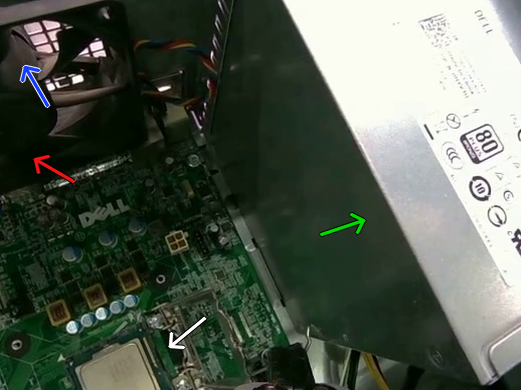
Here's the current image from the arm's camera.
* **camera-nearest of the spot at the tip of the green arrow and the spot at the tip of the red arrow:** spot at the tip of the green arrow
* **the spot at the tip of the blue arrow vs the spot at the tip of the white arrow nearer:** spot at the tip of the blue arrow
